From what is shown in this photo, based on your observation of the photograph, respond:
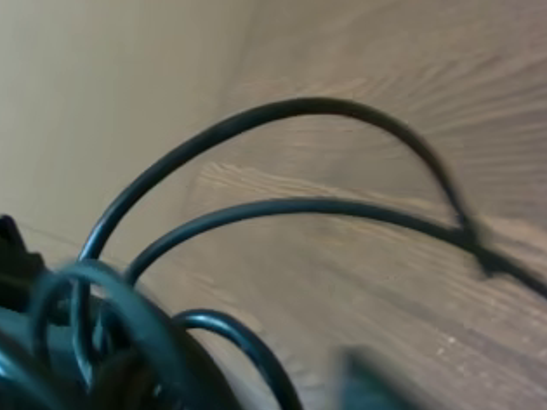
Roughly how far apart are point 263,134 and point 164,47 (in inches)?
12.27

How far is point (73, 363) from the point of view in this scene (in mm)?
135

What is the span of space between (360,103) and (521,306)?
26.1 centimetres

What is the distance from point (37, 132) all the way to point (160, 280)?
1.106 feet

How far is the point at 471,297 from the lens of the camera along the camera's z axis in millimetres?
385

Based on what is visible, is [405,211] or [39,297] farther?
[405,211]

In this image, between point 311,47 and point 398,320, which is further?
point 311,47

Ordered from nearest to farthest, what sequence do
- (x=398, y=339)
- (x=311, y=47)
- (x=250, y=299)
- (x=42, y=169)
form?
(x=398, y=339), (x=250, y=299), (x=311, y=47), (x=42, y=169)

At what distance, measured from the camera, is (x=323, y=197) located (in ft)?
1.946

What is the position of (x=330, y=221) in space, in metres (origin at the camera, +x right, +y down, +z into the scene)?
(0.053, 0.015, 0.563)

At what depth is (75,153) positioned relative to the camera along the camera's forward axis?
3.101ft

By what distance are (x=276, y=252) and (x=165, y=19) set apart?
0.548 meters

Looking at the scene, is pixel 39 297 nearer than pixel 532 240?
Yes

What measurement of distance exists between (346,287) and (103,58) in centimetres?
65.4

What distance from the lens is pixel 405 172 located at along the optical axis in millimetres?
488

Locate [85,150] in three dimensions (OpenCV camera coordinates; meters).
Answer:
(-0.329, -0.095, 0.951)

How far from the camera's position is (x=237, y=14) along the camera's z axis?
1.027 metres

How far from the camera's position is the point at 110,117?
961mm

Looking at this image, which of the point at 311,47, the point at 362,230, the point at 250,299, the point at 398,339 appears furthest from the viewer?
the point at 311,47

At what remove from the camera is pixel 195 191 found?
1.004m

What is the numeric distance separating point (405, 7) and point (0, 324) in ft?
1.755

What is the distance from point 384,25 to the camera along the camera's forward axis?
0.610 meters

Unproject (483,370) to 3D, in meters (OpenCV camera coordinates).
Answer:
(0.120, 0.096, 0.359)
